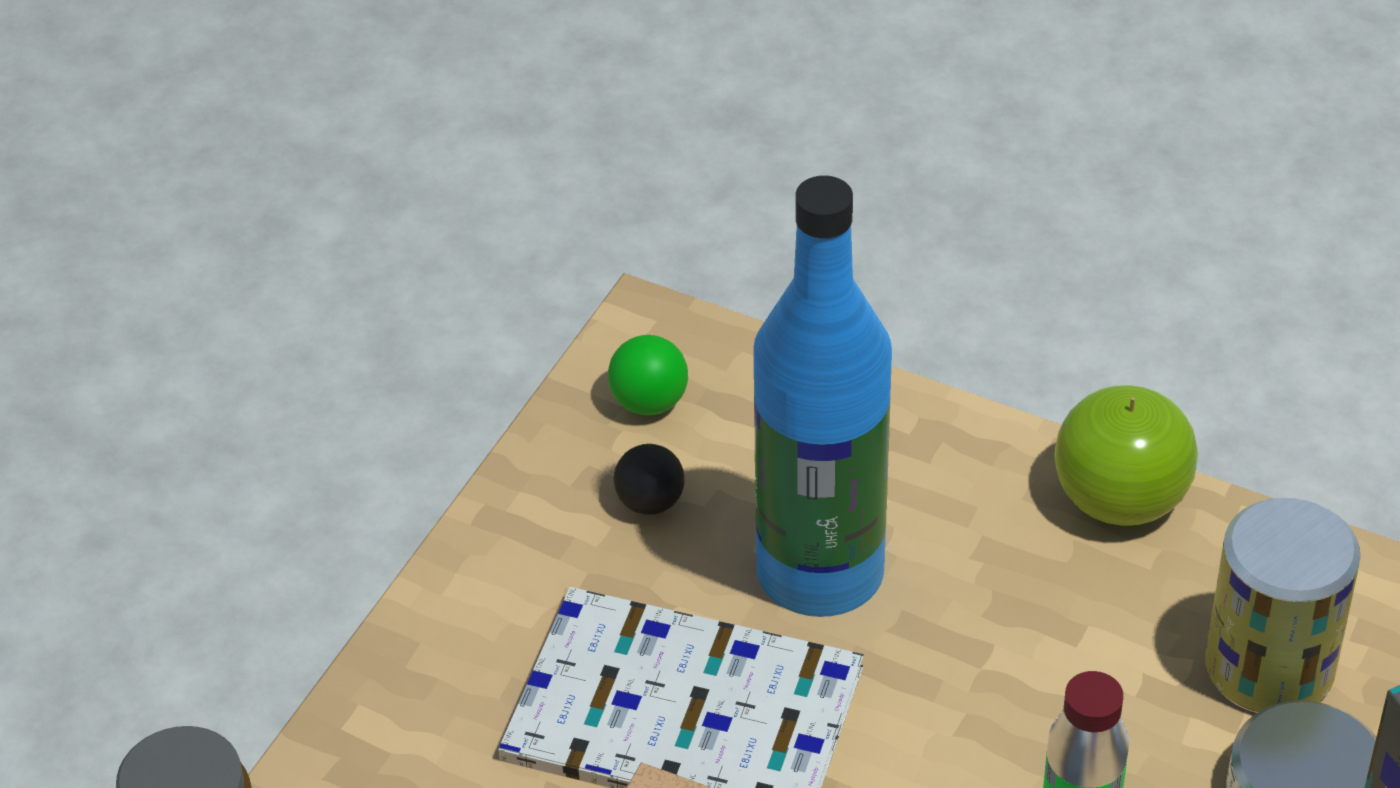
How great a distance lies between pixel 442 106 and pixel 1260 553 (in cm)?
178.2

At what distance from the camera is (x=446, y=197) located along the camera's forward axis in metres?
3.16

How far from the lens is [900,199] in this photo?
3.14m

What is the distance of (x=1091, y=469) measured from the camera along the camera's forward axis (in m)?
1.74

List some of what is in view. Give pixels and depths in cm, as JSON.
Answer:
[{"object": "can", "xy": [1281, 603], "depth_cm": 160.9}, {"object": "bottle", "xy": [821, 421], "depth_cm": 161.8}]

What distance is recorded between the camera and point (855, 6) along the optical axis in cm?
335.8

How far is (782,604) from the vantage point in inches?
68.70

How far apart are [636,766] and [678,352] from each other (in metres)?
0.29

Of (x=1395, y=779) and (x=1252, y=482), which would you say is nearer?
(x=1395, y=779)

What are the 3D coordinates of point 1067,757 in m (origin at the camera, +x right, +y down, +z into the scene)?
(0.191, 0.189, 1.551)

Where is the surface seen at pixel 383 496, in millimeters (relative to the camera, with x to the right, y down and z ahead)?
(-305, 99, 2869)

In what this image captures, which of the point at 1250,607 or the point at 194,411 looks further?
the point at 194,411

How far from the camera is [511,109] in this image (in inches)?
127.99

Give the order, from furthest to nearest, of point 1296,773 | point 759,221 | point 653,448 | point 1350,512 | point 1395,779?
1. point 759,221
2. point 1350,512
3. point 653,448
4. point 1296,773
5. point 1395,779

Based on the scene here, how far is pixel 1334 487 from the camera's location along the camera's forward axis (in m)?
2.85

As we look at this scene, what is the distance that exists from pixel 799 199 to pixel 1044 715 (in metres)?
0.35

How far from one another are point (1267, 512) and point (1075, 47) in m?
1.72

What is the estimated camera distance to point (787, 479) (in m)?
1.66
